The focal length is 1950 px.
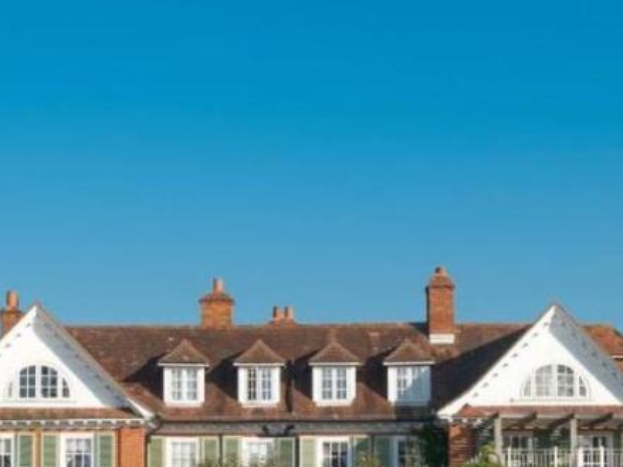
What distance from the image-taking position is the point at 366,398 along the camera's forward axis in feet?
157

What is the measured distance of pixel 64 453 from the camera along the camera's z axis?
151 feet

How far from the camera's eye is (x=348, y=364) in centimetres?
4772

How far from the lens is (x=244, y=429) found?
155ft

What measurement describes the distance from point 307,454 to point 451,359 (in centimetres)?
440

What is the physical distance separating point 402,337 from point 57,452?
952cm

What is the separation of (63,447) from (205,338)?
579 cm

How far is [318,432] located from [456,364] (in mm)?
3823

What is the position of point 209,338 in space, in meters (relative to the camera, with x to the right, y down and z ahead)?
(-2.64, 2.71, 50.16)

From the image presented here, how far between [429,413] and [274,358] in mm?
4024

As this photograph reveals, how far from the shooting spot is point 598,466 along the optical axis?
1740 inches

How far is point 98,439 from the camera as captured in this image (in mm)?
45981

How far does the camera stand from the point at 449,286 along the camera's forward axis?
49.9 metres

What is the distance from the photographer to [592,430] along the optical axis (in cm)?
4610

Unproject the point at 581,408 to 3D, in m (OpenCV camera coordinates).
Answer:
(6.21, 4.02, 44.90)

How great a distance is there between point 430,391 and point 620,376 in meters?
5.12

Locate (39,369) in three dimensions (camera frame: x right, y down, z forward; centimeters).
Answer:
(-647, 323, 4605)

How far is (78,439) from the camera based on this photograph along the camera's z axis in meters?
46.0
